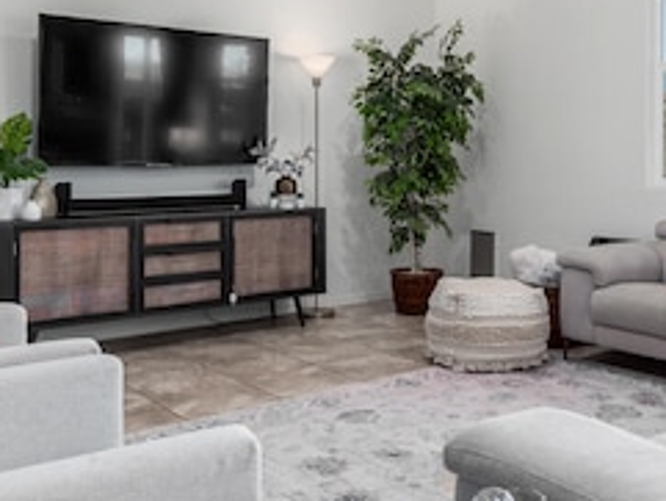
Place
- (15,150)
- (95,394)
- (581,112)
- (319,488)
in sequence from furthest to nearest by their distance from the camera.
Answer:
(581,112) > (15,150) > (319,488) > (95,394)

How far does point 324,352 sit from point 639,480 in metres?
3.75

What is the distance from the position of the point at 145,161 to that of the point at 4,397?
334 centimetres

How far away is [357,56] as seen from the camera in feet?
21.6

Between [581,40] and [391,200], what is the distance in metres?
1.70

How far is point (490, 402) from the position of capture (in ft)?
13.3

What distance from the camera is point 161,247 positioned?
17.4 ft

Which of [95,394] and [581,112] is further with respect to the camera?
[581,112]

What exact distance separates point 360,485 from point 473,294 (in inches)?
68.6

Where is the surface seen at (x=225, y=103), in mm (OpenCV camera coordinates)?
(-679, -956, 5797)

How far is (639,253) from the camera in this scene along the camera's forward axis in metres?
4.85

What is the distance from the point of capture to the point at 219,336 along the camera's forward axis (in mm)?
5742

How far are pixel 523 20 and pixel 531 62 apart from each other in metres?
0.31

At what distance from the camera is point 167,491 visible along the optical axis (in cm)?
161

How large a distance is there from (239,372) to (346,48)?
2.80 meters

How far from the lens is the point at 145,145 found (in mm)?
5485

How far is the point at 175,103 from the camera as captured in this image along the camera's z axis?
18.3ft

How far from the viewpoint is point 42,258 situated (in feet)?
16.1

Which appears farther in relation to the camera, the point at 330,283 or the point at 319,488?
the point at 330,283

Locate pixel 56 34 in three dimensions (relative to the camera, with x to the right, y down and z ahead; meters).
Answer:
(-1.54, -1.23, 5.14)

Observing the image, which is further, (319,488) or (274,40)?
(274,40)

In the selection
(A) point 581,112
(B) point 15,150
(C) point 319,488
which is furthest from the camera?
(A) point 581,112

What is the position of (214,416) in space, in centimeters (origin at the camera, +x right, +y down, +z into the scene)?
(-49, 69, 397)
